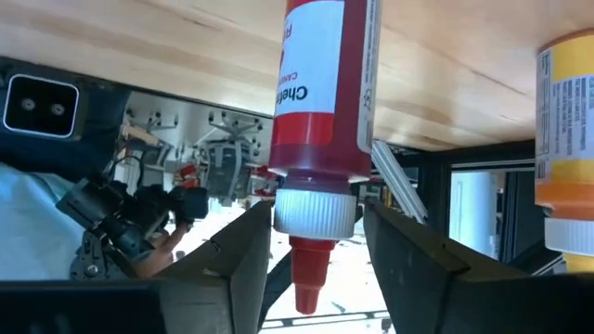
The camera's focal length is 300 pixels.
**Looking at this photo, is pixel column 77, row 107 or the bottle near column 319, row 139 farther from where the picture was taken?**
Pixel column 77, row 107

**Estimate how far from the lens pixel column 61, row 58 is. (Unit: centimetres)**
21.8 cm

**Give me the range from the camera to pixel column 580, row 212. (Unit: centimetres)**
13.0 cm

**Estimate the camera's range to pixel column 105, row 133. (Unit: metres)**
0.286 m

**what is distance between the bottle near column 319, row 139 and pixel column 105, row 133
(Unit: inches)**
10.7 in

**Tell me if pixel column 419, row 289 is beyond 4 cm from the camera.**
Yes

